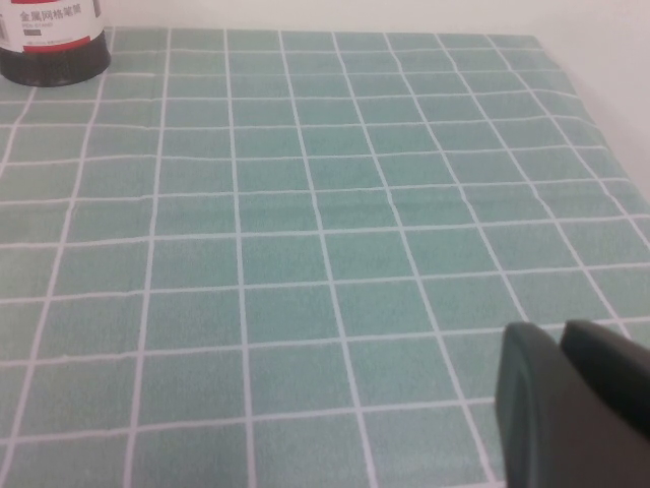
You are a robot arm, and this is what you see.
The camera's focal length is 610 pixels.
Q: How far into the scene is the spot at (x=547, y=45), counting from the camera, in cm? A rough figure will do.
A: Roughly 61 cm.
Q: How far into the scene is the spot at (x=396, y=104), counting from the camera, in cm? A rough figure will do.
A: Roughly 49 cm.
Q: How far into the scene is the spot at (x=94, y=59), counting from the camera, in cm? A rough figure will do.
A: Roughly 48 cm.
